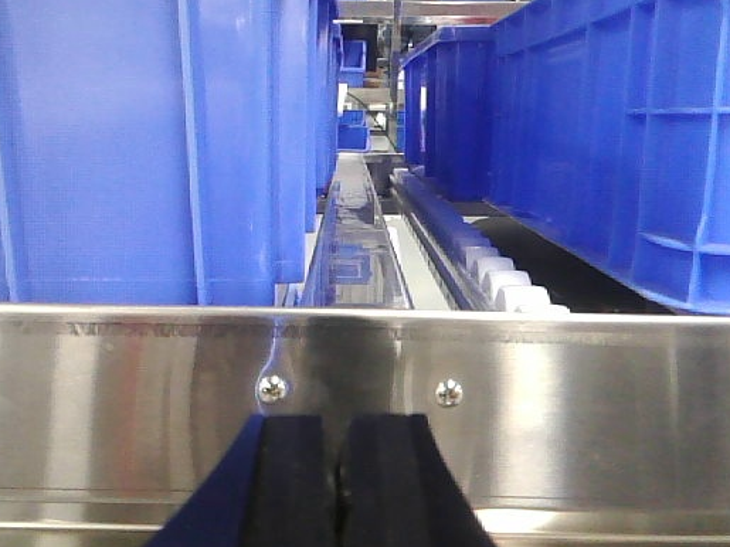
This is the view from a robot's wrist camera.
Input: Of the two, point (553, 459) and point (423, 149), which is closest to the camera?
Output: point (553, 459)
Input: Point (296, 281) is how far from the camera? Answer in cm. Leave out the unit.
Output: 27.1
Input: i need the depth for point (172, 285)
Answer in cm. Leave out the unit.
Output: 25.0
